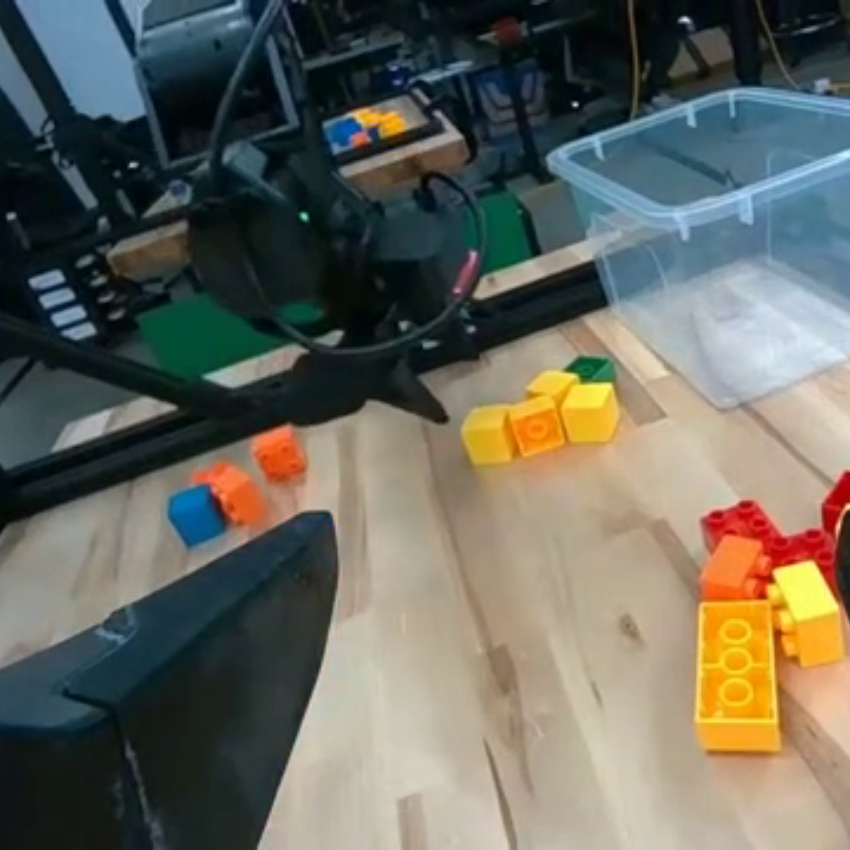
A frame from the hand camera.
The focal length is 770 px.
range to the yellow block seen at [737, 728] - 30.2 centimeters
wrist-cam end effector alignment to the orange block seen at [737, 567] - 8.4 centimeters right, then 13.3 centimeters down
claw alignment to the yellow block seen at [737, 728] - 7.0 centimeters right, then 16.4 centimeters down
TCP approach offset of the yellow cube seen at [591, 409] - 39.1 centimeters
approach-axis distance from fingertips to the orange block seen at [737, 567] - 21.4 centimeters
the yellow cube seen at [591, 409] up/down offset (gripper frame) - 11.8 centimeters down
